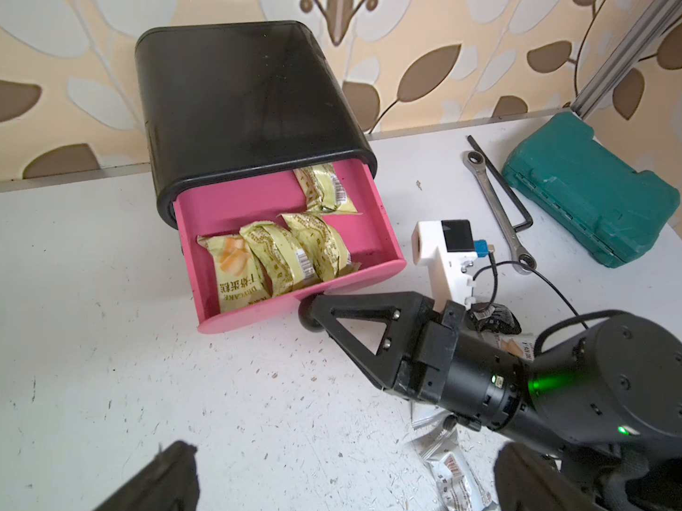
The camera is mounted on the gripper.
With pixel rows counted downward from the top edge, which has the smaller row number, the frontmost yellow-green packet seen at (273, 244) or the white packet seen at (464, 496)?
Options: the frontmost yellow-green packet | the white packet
the frontmost yellow-green packet
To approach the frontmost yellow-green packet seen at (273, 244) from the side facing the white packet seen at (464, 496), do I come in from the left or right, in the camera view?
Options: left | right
right
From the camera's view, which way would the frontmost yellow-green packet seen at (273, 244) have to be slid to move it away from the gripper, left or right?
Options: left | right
left
